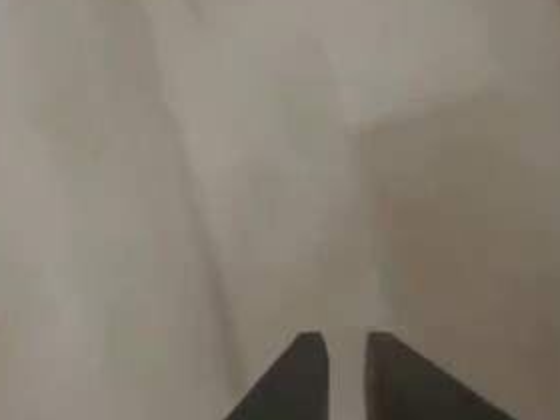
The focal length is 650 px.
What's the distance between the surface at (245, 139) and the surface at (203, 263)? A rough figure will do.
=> 4 centimeters
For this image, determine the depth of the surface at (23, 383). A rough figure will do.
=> 20 centimeters
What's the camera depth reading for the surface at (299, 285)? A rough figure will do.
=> 18 centimeters
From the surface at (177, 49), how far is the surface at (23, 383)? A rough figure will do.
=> 11 centimeters
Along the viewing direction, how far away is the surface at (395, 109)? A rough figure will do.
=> 18 centimeters
